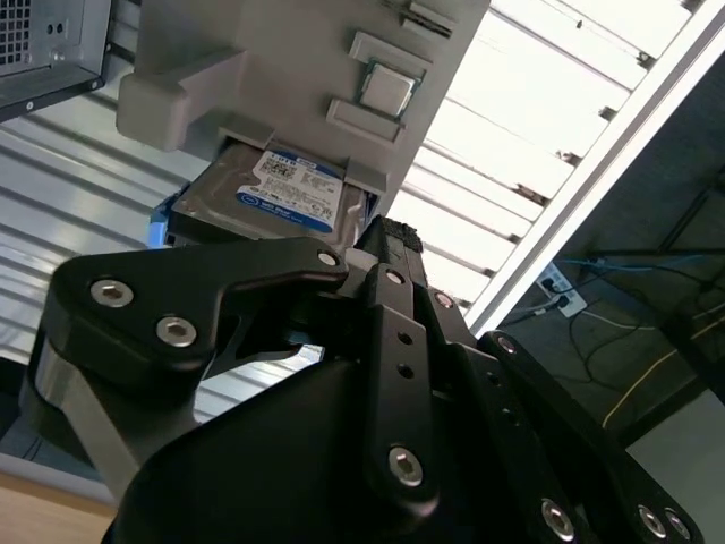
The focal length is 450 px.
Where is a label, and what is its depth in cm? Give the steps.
Pixel: (298, 189)
Endpoints: (253, 172), (338, 204)
Size in the image = √((338 - 253)² + (204 - 172)²) = 91 px
True size ≈ 5.8 cm
Distance = focal length × true size / size in the image = 450 × 5.8 / 91 = 28.7 cm
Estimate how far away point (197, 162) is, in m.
0.369
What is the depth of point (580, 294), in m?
1.392
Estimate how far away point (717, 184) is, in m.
1.184
